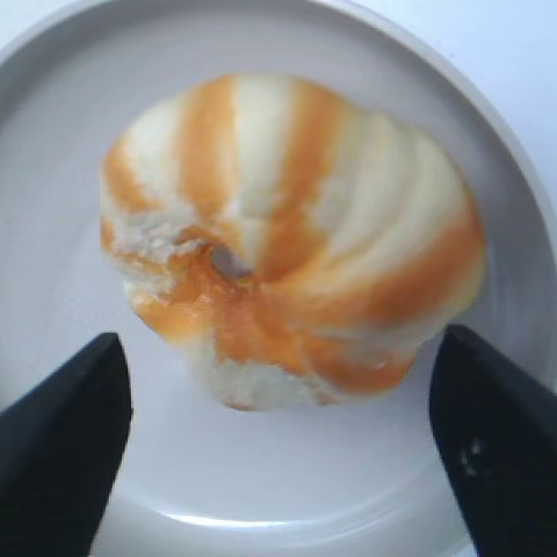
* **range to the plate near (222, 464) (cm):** 21
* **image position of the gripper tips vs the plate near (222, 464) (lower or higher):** higher
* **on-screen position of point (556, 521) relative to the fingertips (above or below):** below
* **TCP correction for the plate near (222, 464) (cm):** left: 2; down: 9
